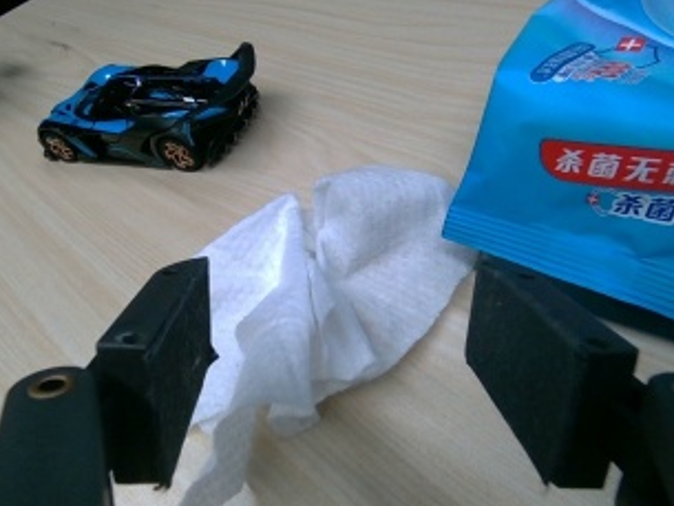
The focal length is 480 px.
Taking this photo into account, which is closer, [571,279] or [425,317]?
[571,279]

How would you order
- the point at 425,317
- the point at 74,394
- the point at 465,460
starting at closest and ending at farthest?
the point at 74,394 → the point at 465,460 → the point at 425,317

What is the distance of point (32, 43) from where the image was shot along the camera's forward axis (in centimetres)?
42.7

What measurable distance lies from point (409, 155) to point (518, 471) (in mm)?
136

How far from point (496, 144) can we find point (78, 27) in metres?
0.439

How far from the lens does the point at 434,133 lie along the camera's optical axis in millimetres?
227

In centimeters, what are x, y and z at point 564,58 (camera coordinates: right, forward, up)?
(6.5, 14.5, 5.6)

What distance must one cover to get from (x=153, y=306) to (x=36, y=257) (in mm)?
190

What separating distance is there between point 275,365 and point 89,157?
20.4cm

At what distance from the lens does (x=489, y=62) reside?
255 millimetres

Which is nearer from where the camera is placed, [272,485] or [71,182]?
[272,485]

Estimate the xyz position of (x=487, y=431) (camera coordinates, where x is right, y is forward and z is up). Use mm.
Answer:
(42, 139, -51)

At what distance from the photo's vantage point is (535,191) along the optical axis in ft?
0.468

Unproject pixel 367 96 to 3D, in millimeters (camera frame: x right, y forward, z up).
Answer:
(16, 257, 83)

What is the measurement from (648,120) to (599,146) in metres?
0.011

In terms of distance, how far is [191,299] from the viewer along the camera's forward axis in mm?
84

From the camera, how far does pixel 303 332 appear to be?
0.445 ft

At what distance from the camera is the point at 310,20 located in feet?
1.082

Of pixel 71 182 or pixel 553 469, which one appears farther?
pixel 71 182

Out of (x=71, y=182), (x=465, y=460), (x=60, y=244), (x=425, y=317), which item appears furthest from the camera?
(x=71, y=182)

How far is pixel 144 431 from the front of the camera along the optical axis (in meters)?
0.067

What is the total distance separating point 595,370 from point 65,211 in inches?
10.02

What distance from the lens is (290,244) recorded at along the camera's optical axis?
17.3 centimetres
